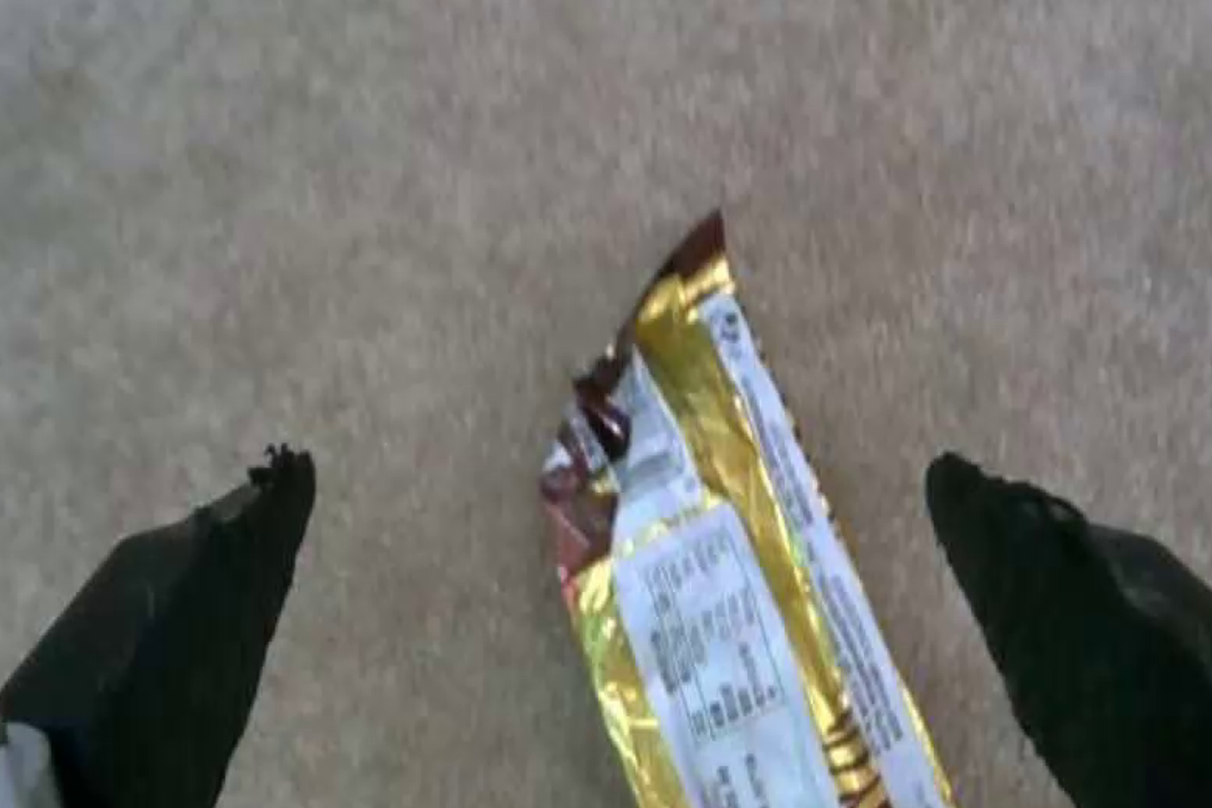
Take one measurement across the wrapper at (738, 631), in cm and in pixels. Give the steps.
Physical size ~ 6.6 cm
Endpoints: (591, 681), (862, 590)
Apparent size = sqrt((862 - 591)**2 + (681 - 590)**2) = 286 px
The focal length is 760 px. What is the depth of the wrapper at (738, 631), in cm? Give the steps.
Distance = focal length * physical size / apparent size = 760 * 6.6 / 286 = 17.5 cm
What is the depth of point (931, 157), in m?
0.21
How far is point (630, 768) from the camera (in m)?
0.17
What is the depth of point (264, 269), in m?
0.21
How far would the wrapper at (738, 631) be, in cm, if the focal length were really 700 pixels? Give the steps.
Distance = focal length * physical size / apparent size = 700 * 6.6 / 286 = 16.2 cm
